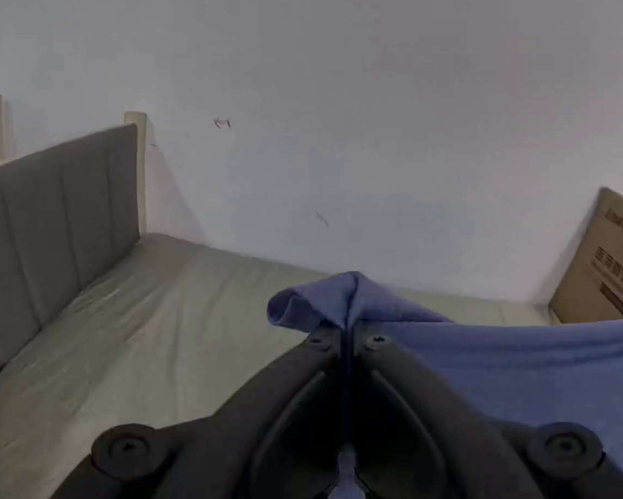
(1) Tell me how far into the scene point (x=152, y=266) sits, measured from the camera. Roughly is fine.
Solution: Roughly 83 centimetres
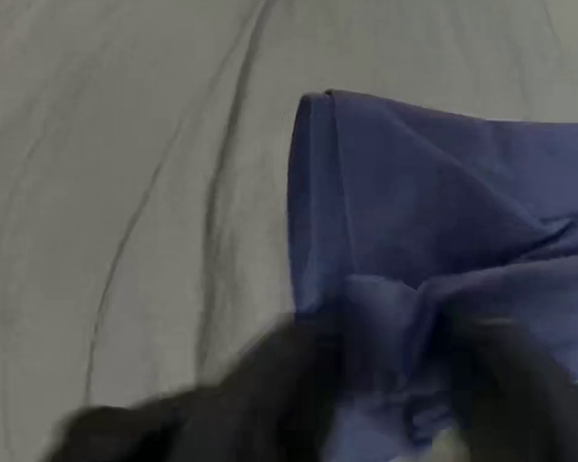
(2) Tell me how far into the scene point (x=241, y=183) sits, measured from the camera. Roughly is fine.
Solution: Roughly 17 centimetres
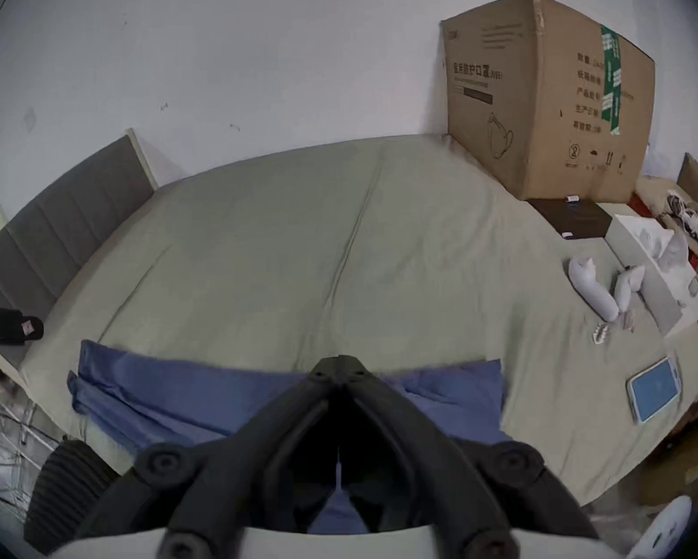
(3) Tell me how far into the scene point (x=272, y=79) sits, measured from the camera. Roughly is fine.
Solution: Roughly 76 centimetres
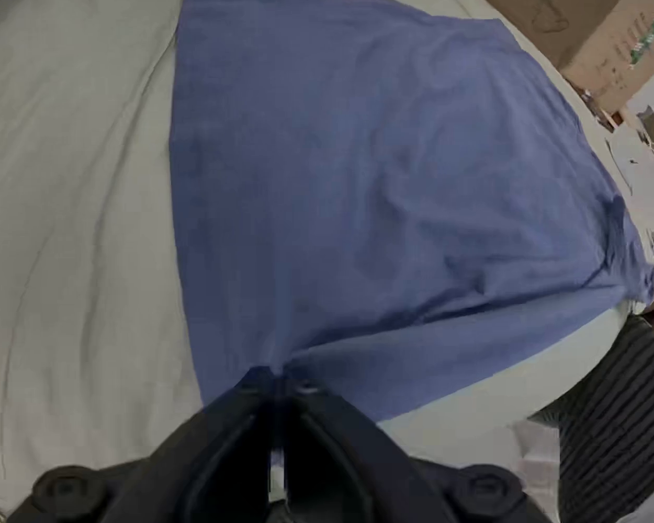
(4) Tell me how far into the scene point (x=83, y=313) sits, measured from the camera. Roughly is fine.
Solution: Roughly 12 centimetres
